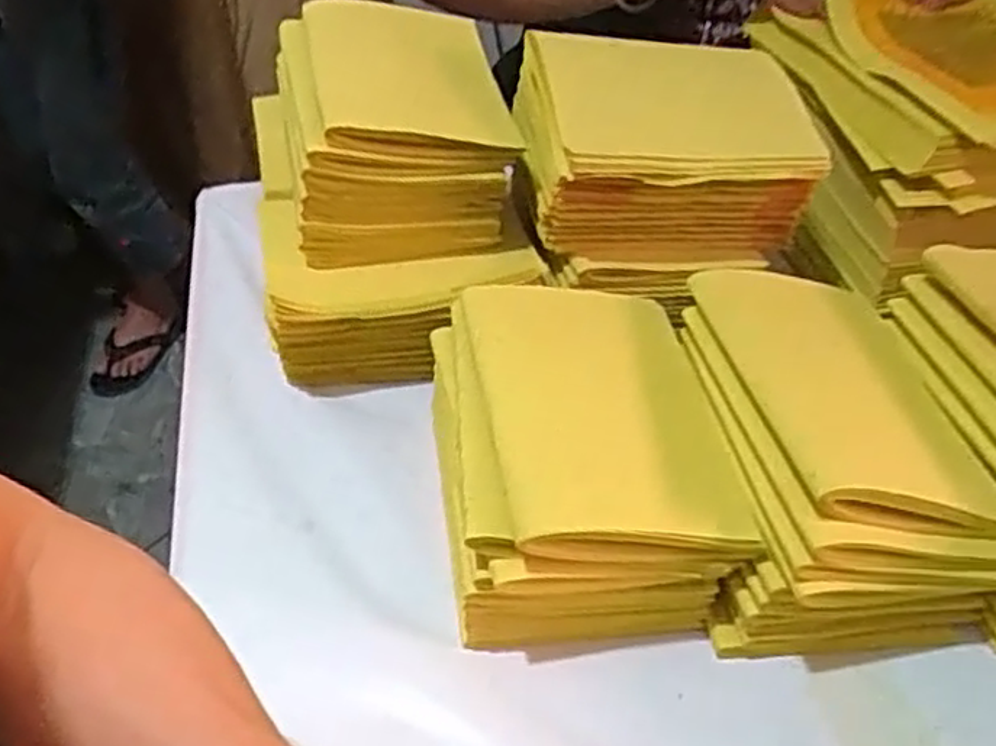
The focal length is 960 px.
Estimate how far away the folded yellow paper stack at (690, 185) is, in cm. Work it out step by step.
Edges: (522, 157), (830, 157)
Physical span ≈ 18.7 cm
Apparent span = 830 - 522 = 308 px
Depth = focal length * physical span / apparent span = 960 * 18.7 / 308 = 58.3 cm
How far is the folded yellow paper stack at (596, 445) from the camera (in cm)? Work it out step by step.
Edges: (596, 292), (596, 642)
Physical span ≈ 17.9 cm
Apparent span = 642 - 292 = 350 px
Depth = focal length * physical span / apparent span = 960 * 17.9 / 350 = 49.1 cm
